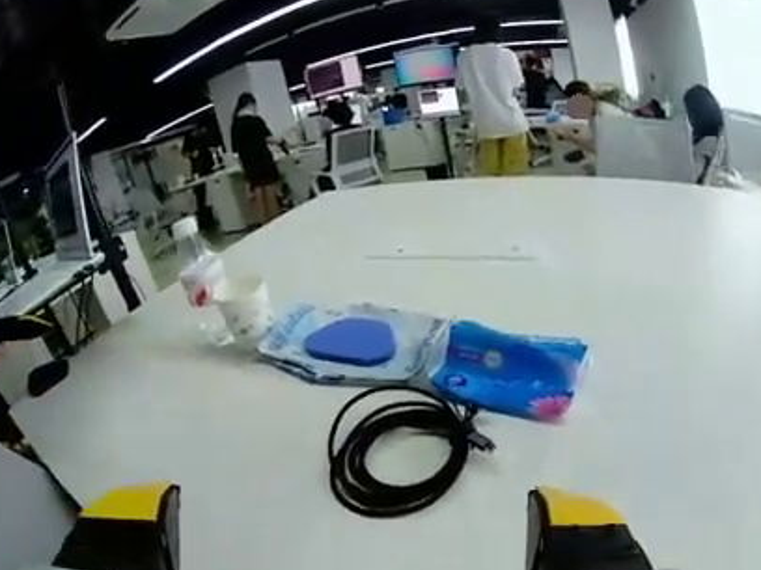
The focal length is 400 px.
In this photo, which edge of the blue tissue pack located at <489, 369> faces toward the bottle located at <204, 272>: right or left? Left.
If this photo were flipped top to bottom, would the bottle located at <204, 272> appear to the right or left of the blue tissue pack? Left.
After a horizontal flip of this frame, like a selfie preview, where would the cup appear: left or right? Right.
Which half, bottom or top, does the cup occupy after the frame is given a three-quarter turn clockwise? Bottom.
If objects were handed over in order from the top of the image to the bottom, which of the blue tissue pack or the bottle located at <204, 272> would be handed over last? The blue tissue pack.
